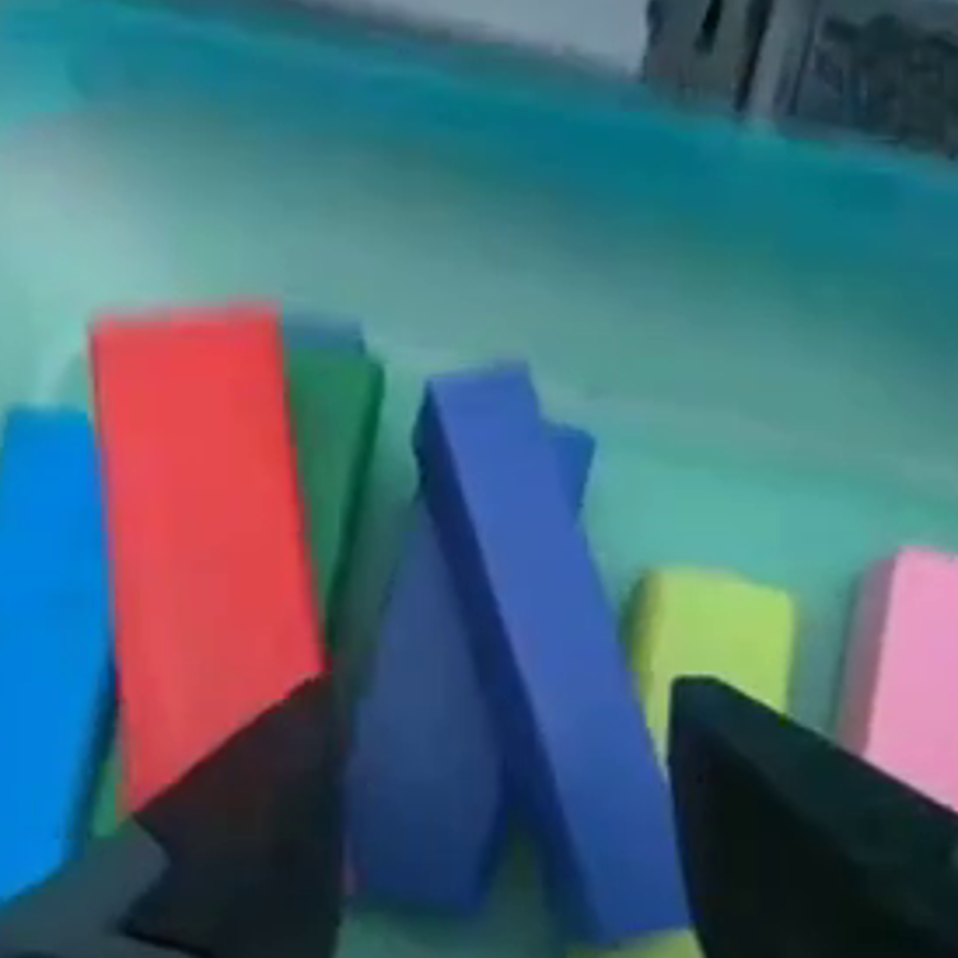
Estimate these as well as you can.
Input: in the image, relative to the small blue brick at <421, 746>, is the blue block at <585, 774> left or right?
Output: right
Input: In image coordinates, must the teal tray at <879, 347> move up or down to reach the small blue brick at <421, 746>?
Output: down
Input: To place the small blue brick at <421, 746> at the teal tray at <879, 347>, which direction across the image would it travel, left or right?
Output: right
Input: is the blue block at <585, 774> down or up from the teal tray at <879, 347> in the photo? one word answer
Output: down
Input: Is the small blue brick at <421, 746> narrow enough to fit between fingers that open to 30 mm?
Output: yep
